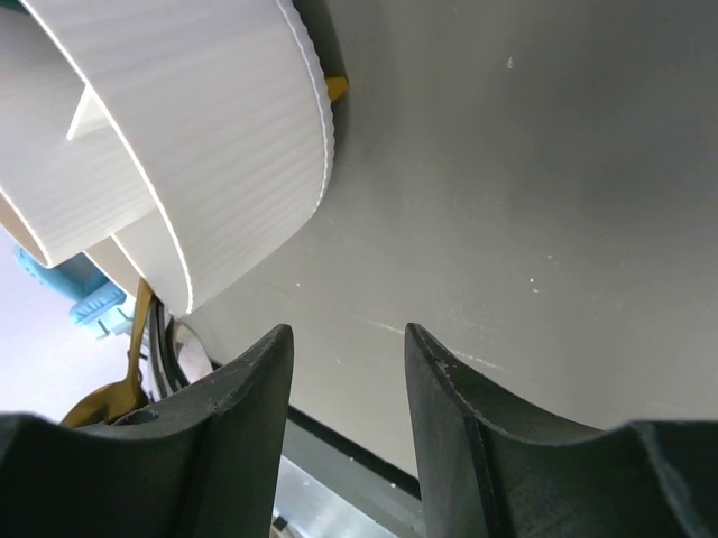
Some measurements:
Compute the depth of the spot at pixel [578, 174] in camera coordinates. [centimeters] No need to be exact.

14 centimeters

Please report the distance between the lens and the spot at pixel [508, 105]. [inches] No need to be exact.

6 inches

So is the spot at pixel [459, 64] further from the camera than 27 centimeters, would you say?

No

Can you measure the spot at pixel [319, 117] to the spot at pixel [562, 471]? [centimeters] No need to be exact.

15 centimeters

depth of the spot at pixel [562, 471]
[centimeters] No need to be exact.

5 centimeters

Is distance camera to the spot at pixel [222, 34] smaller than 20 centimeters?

Yes

